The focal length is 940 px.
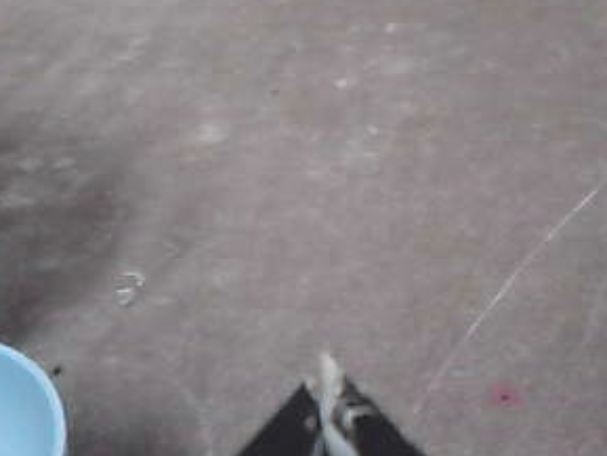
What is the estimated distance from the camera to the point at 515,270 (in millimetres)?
363

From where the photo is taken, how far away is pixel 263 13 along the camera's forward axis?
640mm

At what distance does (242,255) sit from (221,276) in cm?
1.6

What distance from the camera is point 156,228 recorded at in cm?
42.1

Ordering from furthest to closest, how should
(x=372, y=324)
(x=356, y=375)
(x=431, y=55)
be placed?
(x=431, y=55)
(x=372, y=324)
(x=356, y=375)

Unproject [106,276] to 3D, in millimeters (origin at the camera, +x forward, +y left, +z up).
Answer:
(393, 81, -20)

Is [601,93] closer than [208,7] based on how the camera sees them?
Yes

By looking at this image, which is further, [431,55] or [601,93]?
[431,55]

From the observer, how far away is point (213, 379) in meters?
0.33

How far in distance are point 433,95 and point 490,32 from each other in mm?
90

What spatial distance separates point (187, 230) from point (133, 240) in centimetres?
2.4

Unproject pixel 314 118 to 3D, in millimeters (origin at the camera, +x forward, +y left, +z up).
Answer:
(496, -6, 57)

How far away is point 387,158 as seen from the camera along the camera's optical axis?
0.45 m

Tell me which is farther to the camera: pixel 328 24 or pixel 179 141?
pixel 328 24

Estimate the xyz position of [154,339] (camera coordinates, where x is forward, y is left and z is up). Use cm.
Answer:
(35.5, 5.6, -4.2)

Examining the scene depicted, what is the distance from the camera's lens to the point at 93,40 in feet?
2.06

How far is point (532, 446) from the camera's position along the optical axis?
11.29 inches

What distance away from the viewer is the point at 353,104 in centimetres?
50.5

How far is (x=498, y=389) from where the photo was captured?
309mm

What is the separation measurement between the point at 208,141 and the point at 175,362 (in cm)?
17.1

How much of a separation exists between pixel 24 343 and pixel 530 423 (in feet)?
0.62

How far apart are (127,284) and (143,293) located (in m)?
0.01

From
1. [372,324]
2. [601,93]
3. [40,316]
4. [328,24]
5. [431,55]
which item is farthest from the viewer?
[328,24]
